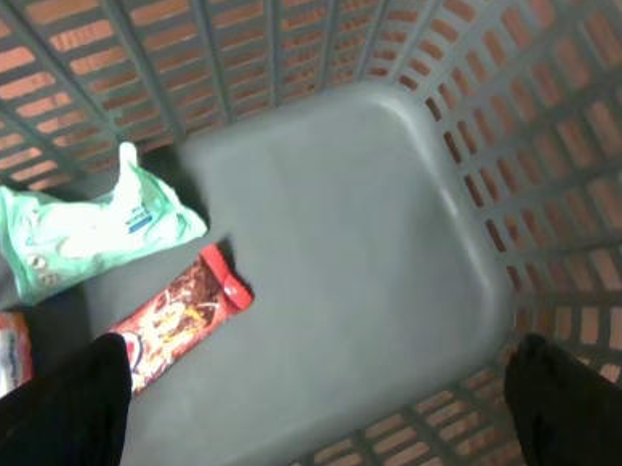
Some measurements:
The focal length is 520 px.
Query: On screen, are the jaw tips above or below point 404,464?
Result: Above
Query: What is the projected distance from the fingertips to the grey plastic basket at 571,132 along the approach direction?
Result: Around 18.2 cm
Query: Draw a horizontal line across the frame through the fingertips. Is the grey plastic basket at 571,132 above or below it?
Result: Above
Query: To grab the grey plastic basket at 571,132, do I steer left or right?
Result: Right
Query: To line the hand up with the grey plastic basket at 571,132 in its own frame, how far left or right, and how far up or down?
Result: Right: 13.1 cm and down: 2.4 cm
